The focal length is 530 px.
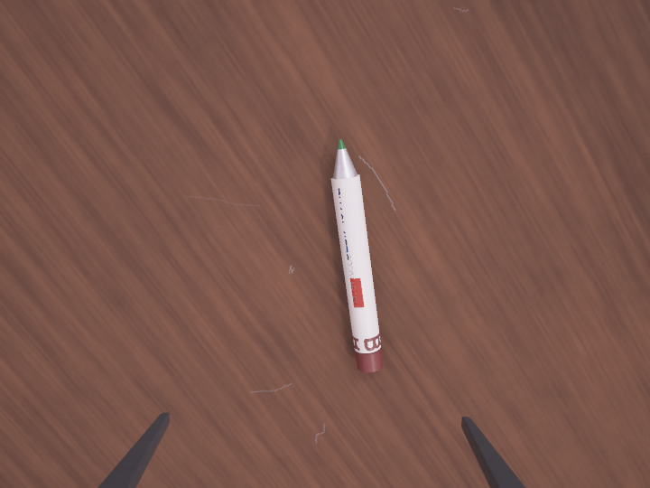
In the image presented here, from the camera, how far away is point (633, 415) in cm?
30.4

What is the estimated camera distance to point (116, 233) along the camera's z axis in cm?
27.3

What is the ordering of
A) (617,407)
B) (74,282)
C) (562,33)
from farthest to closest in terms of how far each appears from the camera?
(617,407) > (74,282) > (562,33)

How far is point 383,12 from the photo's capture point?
0.249m

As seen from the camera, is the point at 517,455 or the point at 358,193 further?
the point at 517,455

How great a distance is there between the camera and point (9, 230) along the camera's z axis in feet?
0.893

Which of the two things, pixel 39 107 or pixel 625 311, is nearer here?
pixel 39 107

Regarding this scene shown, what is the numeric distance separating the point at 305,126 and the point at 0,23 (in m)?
0.150

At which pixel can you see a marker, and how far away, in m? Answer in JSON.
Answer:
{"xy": [357, 262], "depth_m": 0.264}

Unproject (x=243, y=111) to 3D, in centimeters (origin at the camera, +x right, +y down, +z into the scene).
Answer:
(-4.0, -6.5, 25.9)

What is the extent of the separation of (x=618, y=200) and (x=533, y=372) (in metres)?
0.103

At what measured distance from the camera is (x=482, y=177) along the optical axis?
10.59 inches

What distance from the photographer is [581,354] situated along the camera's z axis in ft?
0.964

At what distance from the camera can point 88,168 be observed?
26.5cm

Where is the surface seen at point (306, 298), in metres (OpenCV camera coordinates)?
(-0.010, 0.029, 0.284)

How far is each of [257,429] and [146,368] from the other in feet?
0.235

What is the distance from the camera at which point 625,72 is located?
257 millimetres

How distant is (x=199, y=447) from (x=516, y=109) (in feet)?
0.827
